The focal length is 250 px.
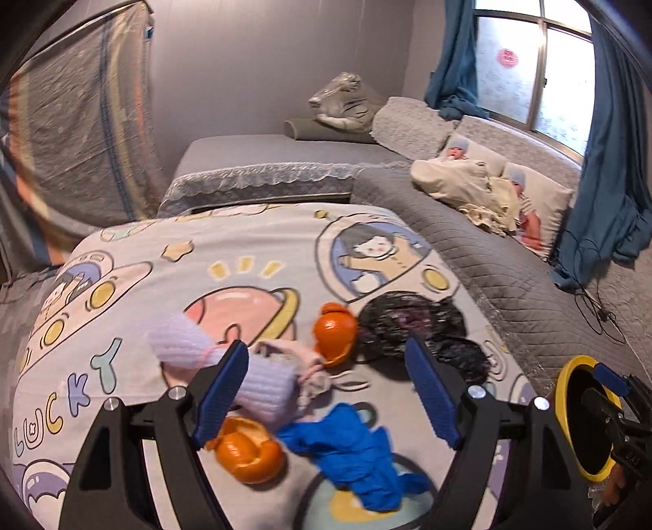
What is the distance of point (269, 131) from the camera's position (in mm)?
1769

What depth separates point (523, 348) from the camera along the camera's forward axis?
0.555m

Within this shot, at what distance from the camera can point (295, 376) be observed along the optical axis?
7.74 inches

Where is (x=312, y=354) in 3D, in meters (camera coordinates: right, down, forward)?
(-0.012, 0.069, 0.217)

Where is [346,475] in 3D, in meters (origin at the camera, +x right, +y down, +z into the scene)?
(0.014, 0.143, 0.139)

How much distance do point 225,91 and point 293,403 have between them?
206.2cm

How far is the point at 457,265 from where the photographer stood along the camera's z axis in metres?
0.773

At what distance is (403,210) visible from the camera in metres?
0.975

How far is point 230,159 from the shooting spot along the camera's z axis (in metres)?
1.122

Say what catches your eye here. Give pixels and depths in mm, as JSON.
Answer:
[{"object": "cartoon-print cover", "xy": [253, 261], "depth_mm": 342}]

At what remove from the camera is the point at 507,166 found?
0.932 metres

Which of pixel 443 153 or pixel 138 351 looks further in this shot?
pixel 443 153

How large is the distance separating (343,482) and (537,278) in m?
0.904

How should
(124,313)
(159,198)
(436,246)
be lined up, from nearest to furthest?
(124,313), (436,246), (159,198)

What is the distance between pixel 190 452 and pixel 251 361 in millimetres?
141

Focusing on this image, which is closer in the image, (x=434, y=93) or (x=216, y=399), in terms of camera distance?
(x=216, y=399)

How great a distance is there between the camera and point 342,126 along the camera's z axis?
5.550 ft

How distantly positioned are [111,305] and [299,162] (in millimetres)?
1112
